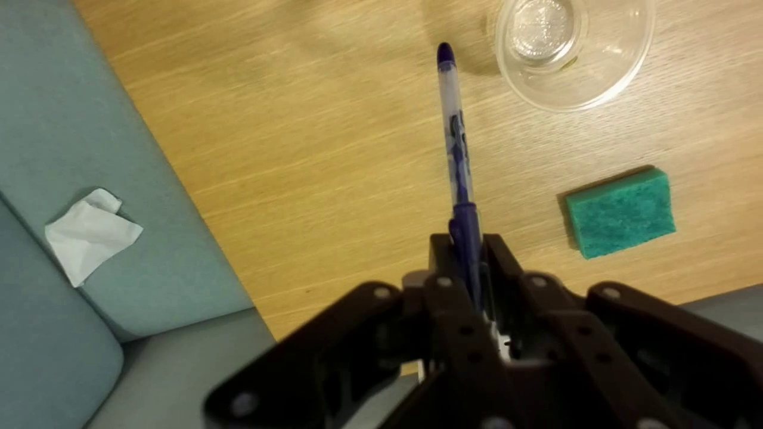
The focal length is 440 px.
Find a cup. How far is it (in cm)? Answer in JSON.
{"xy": [574, 53], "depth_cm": 34.0}
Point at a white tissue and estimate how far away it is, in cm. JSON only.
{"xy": [89, 235], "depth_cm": 70.4}
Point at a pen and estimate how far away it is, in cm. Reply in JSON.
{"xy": [458, 143], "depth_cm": 16.9}
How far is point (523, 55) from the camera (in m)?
0.341
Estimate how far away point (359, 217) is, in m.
0.407
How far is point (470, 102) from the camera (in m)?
0.359
